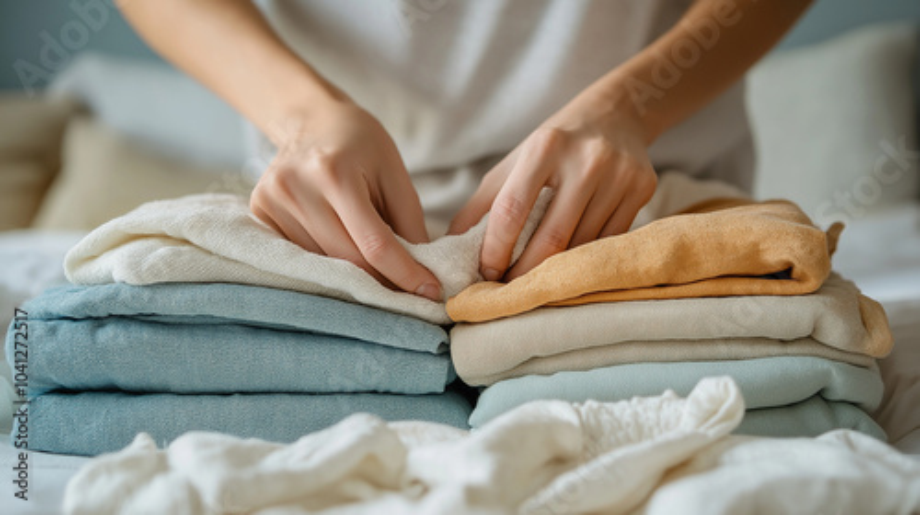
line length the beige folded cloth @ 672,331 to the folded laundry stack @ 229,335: 29 cm
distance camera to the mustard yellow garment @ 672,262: 86 cm
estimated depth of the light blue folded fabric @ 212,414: 87 cm
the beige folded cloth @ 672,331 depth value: 86 cm
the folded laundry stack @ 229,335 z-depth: 88 cm
